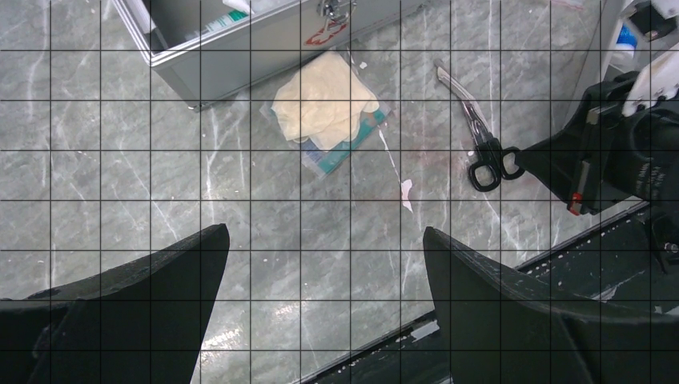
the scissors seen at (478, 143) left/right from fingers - 15 cm to the right
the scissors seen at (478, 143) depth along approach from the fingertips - 19 cm
